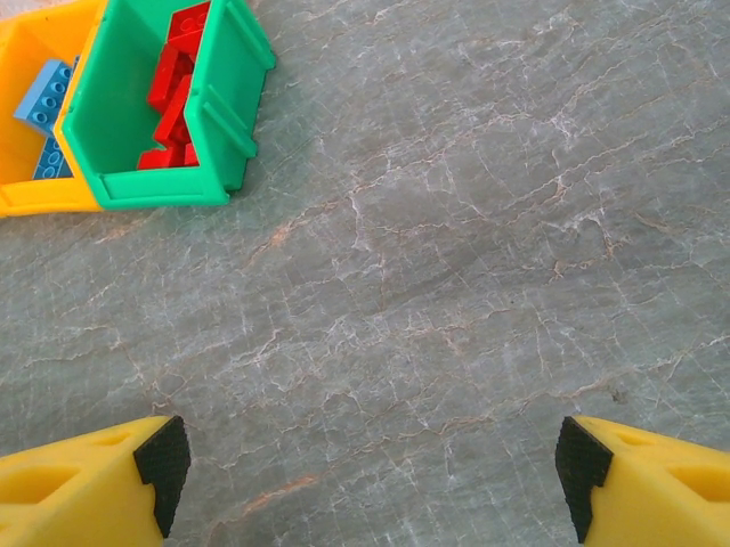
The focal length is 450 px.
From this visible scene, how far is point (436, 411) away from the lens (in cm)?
25.8

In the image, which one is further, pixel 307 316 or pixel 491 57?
pixel 491 57

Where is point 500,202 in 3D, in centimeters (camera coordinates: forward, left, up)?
(28.7, -8.4, 4.4)

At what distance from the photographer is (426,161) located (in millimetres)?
314

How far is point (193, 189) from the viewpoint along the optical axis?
0.325 metres

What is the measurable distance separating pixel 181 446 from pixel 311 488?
0.651 feet

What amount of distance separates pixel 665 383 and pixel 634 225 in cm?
9.0

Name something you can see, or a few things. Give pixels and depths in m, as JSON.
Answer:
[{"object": "green bin", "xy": [234, 108], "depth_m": 0.341}, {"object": "orange bin", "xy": [34, 203], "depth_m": 0.383}]

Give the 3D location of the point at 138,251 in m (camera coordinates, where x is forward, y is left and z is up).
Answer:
(0.374, 0.195, 0.016)

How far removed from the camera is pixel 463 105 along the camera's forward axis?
1.047 feet

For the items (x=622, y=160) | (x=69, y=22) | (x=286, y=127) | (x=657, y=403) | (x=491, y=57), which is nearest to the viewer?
(x=657, y=403)

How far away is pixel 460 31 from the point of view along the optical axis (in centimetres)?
34.2

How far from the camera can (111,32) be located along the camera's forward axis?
0.358 metres

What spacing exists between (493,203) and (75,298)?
351 mm

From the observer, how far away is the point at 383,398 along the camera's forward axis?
0.271 m

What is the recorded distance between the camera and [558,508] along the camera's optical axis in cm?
22.5

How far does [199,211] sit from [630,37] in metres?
0.341

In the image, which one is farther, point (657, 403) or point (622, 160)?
point (622, 160)
